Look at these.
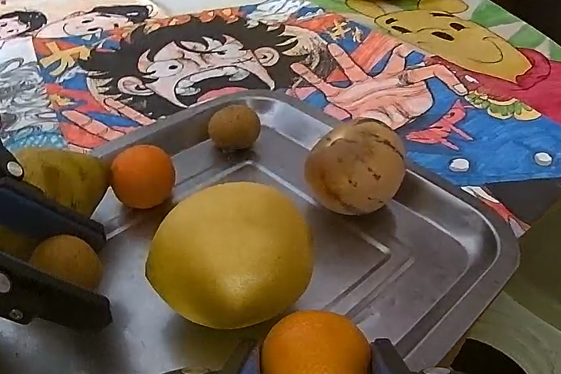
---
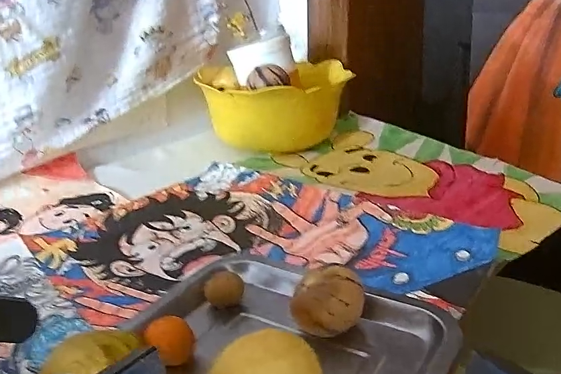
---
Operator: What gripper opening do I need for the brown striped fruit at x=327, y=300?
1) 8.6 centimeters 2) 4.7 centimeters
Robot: 2)
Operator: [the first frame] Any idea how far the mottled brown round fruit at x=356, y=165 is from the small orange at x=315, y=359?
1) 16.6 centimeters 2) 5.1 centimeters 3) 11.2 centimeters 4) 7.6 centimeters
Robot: 3)
